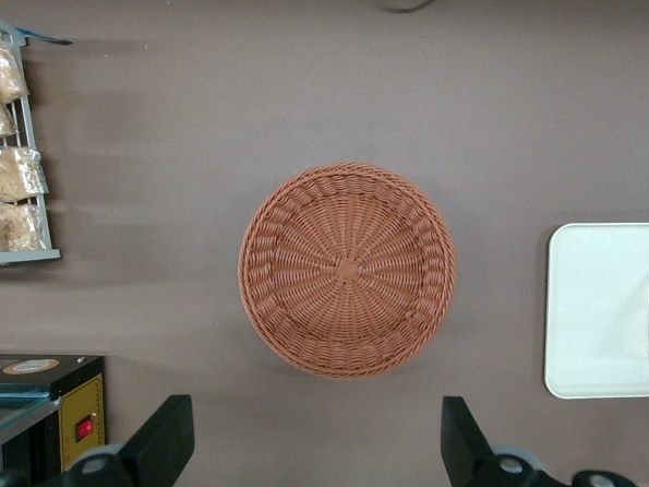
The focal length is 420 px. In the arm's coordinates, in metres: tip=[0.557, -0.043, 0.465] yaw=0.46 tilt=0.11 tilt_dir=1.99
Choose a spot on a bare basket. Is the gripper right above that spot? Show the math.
Bare basket: pixel (347, 269)
Where the gripper would land: (340, 284)
Offset right in the image ≈ 0.010 m
Offset up in the image ≈ 0.022 m
Image right, in the arm's axes = (cos(yaw), sin(yaw)) = (cos(0.46), sin(0.46)) = (0.896, 0.444)
Image up, in the arm's axes = (-sin(yaw), cos(yaw)) = (-0.444, 0.896)
Move = offset right * image right + offset up * image up = 0.010 * (0.896, 0.444) + 0.022 * (-0.444, 0.896) = (-0.001, 0.024) m
Target = tip + move = (0.557, -0.043) + (-0.001, 0.024) = (0.556, -0.019) m
Length of the move = sqrt((-0.001)^2 + 0.024^2) = 0.024 m
Lined up (within 0.02 m)? 0.024 >= 0.02, so no
